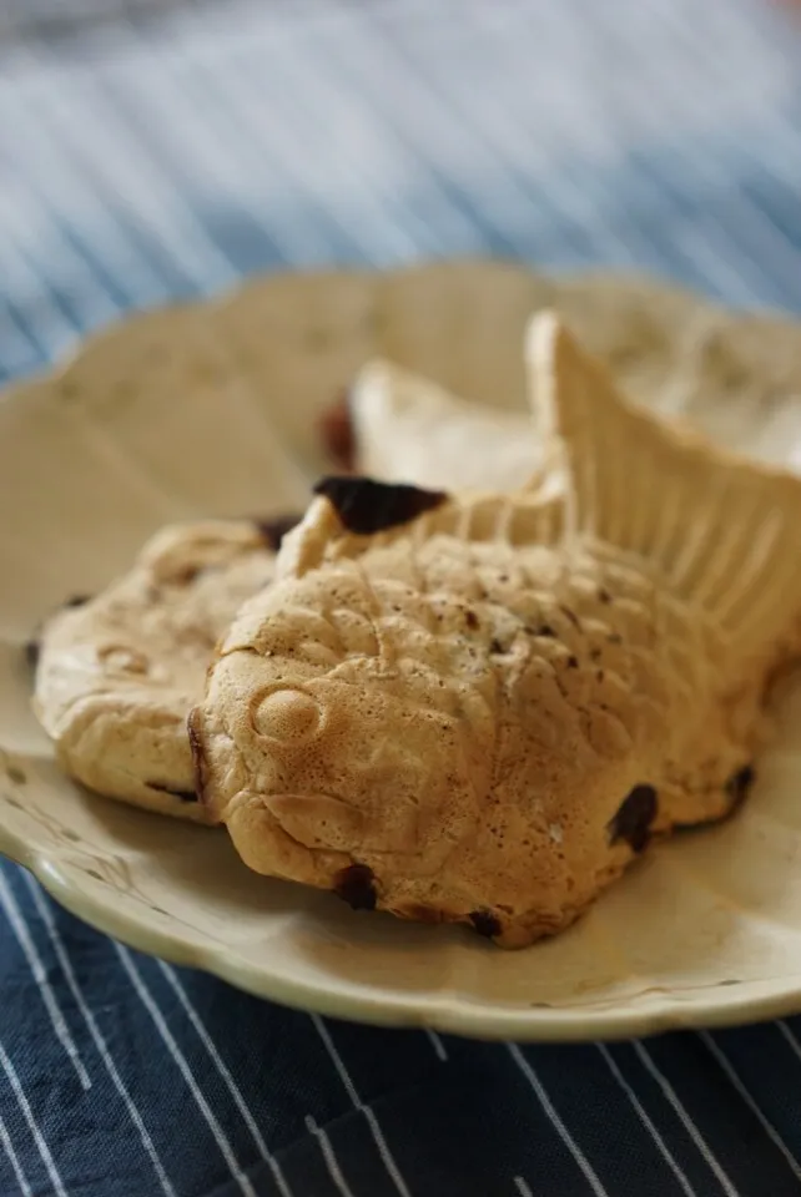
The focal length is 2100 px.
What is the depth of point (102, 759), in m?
0.349
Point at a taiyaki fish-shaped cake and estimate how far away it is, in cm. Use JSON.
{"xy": [149, 660], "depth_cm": 36.8}
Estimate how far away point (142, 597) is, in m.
0.388
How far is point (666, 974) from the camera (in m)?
0.337
